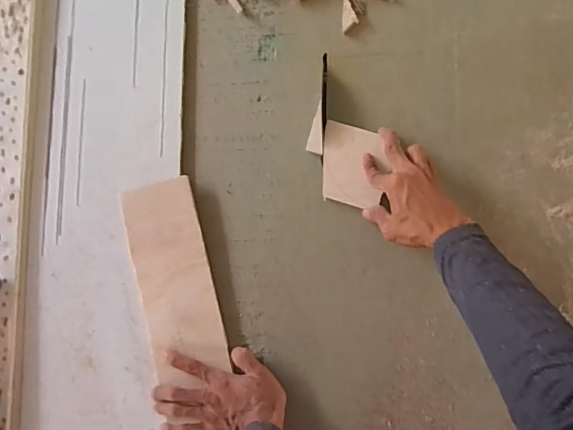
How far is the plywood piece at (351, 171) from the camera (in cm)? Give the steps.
Endpoints: (357, 127), (357, 208)
True size ~ 10.7 cm
Size in the image = 208 - 127 = 81 px
Focal length ~ 450 px
Depth = focal length * true size / size in the image = 450 * 10.7 / 81 = 59.4 cm
